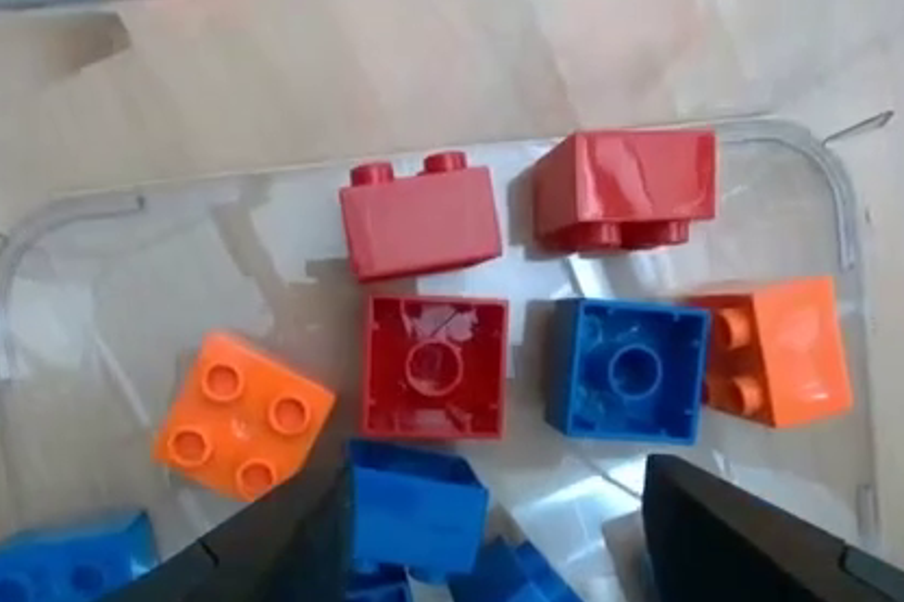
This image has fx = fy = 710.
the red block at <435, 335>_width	3.1 centimetres
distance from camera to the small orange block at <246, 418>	15.8 centimetres
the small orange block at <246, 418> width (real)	3.1 centimetres
